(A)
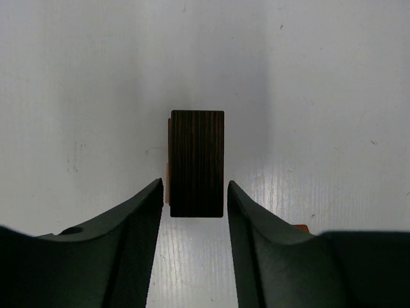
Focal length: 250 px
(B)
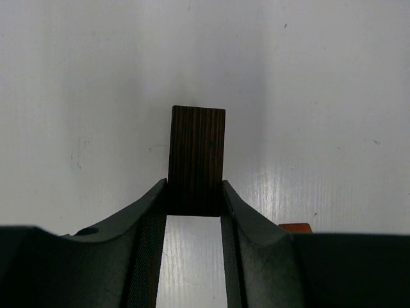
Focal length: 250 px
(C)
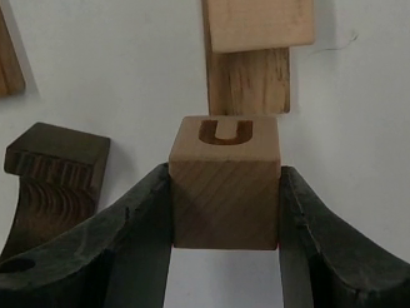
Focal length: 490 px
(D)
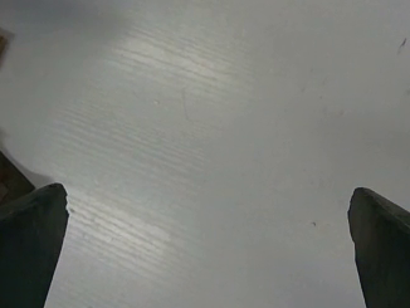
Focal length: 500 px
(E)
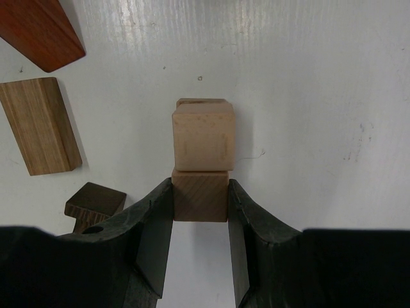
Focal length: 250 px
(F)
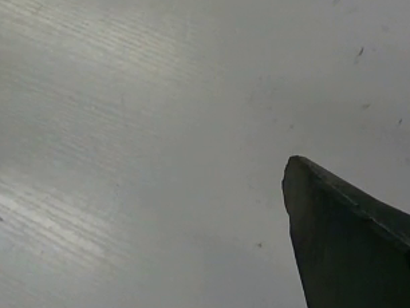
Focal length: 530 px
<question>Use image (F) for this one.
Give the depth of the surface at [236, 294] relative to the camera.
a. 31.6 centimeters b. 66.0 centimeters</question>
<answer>a. 31.6 centimeters</answer>
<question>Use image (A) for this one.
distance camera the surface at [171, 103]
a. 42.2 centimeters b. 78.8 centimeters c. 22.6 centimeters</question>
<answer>c. 22.6 centimeters</answer>
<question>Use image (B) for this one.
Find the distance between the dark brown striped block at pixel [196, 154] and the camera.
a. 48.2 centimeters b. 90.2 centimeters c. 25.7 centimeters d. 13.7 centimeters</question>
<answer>d. 13.7 centimeters</answer>
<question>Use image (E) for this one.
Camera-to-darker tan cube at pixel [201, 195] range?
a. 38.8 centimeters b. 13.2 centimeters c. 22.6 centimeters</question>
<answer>b. 13.2 centimeters</answer>
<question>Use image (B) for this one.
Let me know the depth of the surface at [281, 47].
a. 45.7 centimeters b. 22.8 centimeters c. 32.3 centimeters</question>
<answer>b. 22.8 centimeters</answer>
